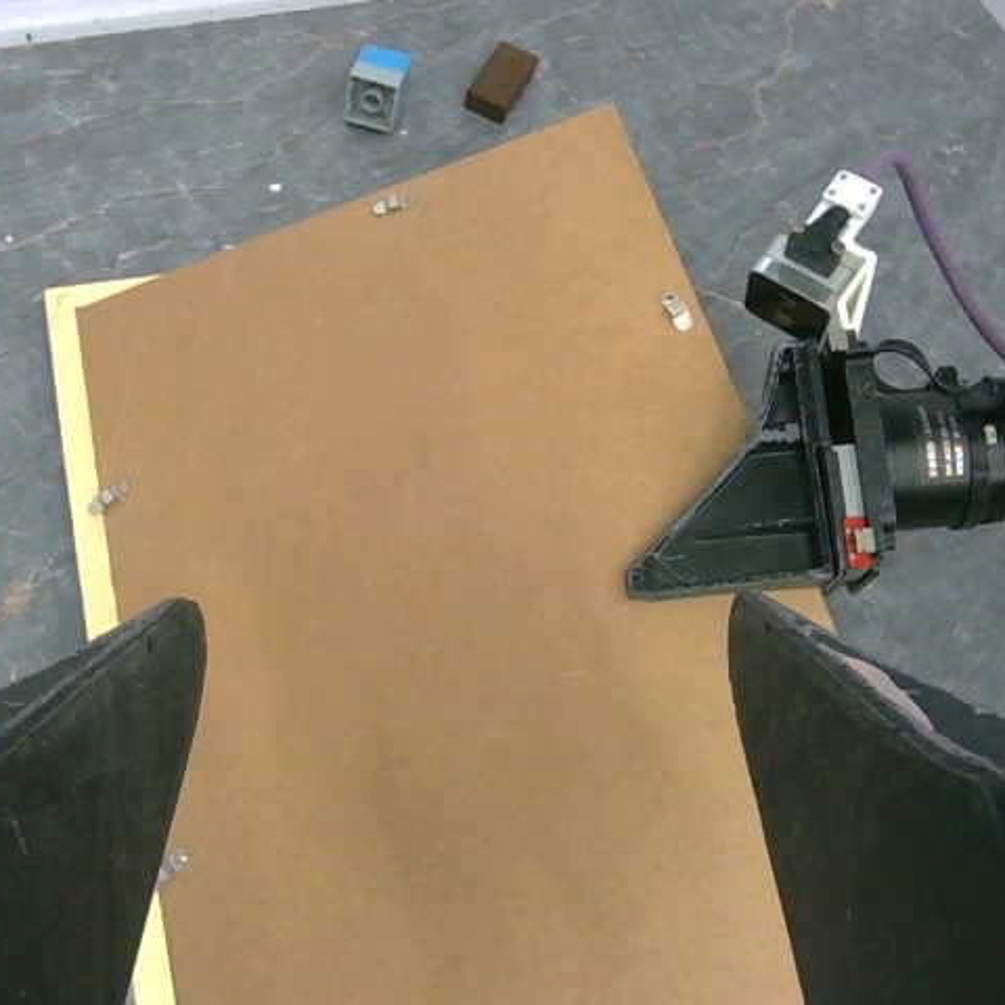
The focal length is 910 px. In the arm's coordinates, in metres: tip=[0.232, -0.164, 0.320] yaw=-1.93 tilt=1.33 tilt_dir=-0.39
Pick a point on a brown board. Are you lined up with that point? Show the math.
Brown board: at (413, 413)
Going straight down, the gripper lands at: (375, 812)
Gap right in the picture ≈ 0.009 m
Gap up in the picture ≈ 0.173 m
Picture right, in the arm's axes = (cos(yaw), sin(yaw)) = (cos(-1.93), sin(-1.93)) = (-0.352, -0.936)
Picture up, in the arm's axes = (-sin(yaw), cos(yaw)) = (0.936, -0.352)
Move = gap right × picture right + gap up × picture up = 0.009 × (-0.352, -0.936) + 0.173 × (0.936, -0.352) = (0.159, -0.069) m
Target = tip + move = (0.232, -0.164) + (0.159, -0.069) = (0.391, -0.233) m
Distance to move = √(0.159² + (-0.069)²) = 0.173 m
Lined up (within 0.02 m)? 0.173 ≥ 0.02, so no
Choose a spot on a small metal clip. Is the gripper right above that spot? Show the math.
Small metal clip: at (673, 302)
Going straight down, the gripper lands at: (375, 812)
Gap right in the picture ≈ 0.120 m
Gap up in the picture ≈ 0.212 m
Picture right, in the arm's axes = (cos(yaw), sin(yaw)) = (cos(-1.93), sin(-1.93)) = (-0.352, -0.936)
Picture up, in the arm's axes = (-sin(yaw), cos(yaw)) = (0.936, -0.352)
Move = gap right × picture right + gap up × picture up = 0.120 × (-0.352, -0.936) + 0.212 × (0.936, -0.352) = (0.156, -0.187) m
Target = tip + move = (0.232, -0.164) + (0.156, -0.187) = (0.388, -0.351) m
Distance to move = √(0.156² + (-0.187)²) = 0.244 m
Lined up (within 0.02 m)? 0.244 ≥ 0.02, so no
